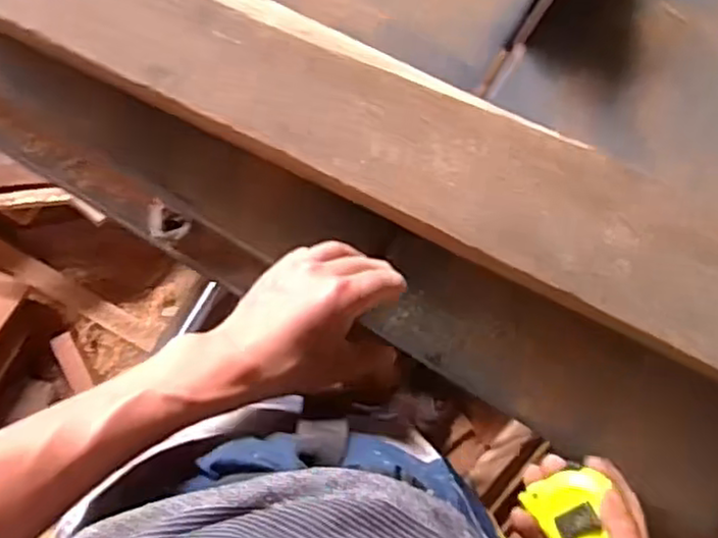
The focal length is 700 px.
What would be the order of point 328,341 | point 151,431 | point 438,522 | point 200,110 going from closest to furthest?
point 438,522
point 151,431
point 328,341
point 200,110

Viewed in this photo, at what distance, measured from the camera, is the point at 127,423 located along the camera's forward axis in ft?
1.34

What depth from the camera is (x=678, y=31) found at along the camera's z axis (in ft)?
2.17

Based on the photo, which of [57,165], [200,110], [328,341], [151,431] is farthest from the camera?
[57,165]

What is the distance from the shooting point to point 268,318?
1.492 feet

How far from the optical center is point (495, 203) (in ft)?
1.86

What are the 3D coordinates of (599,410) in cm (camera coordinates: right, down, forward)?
(24.1, 14.1, 69.6)

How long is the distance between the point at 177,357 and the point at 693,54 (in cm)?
55.5

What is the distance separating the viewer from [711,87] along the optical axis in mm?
658

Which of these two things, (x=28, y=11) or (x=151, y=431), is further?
(x=28, y=11)

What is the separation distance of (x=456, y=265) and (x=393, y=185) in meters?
0.13

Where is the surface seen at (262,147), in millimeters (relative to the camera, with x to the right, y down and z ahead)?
(-76, -98, 556)

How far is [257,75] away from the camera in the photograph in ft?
1.84

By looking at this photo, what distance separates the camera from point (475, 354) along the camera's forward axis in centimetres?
66.3

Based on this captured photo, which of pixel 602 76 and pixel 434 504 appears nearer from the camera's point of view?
pixel 434 504

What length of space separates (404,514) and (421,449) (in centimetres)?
13.7

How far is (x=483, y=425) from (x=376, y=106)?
91.0cm

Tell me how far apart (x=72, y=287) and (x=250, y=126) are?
0.88 metres

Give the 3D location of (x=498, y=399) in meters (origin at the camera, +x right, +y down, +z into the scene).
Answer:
(0.133, 0.123, 0.662)

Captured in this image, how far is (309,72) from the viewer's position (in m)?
0.56

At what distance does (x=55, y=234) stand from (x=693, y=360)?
43.32 inches

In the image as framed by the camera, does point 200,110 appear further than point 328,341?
Yes

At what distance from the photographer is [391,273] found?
49.7cm
